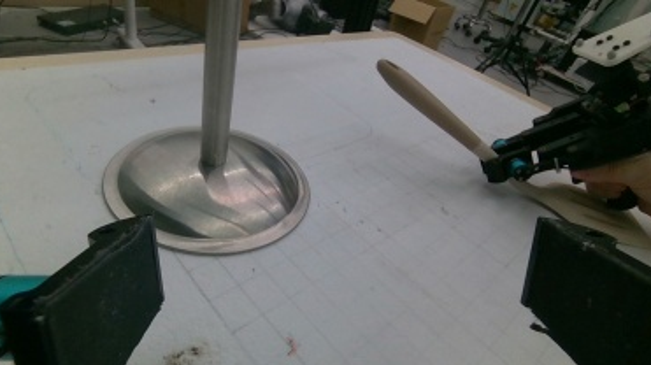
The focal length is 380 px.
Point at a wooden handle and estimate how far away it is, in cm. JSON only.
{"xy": [406, 85], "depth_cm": 32.7}
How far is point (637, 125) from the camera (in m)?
0.30
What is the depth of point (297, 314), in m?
0.22
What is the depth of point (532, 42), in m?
3.33
